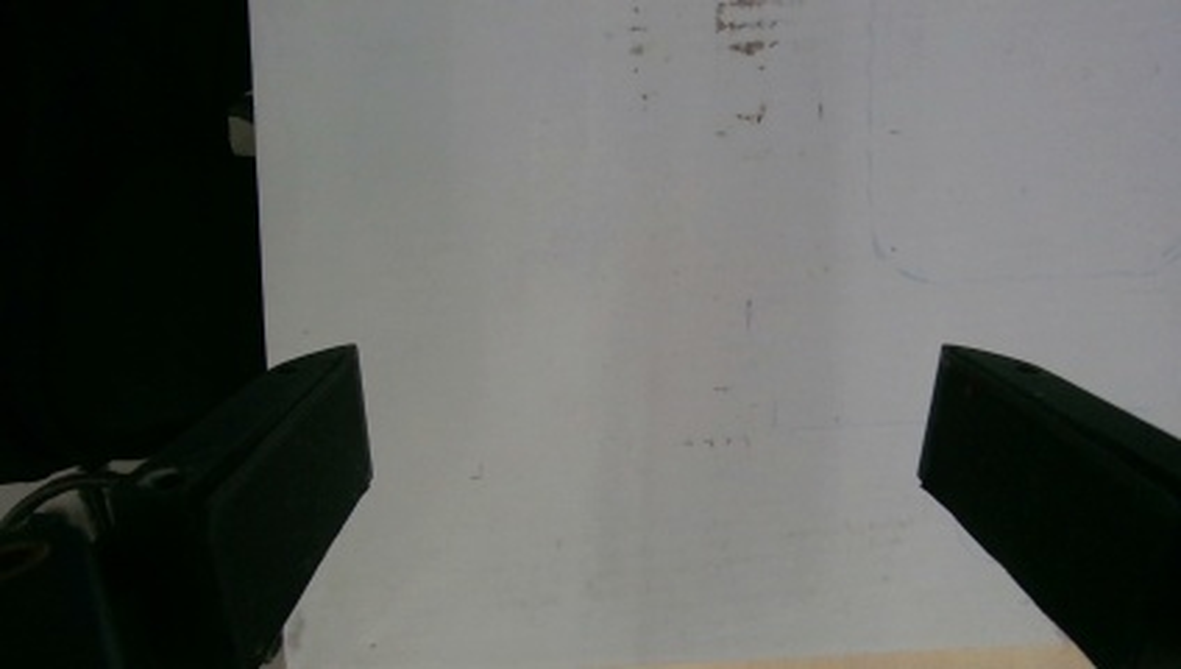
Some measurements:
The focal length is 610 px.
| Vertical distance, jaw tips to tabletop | 7.4 inches |
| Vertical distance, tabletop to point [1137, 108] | 0.0 inches |
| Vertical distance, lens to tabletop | 11.8 inches |
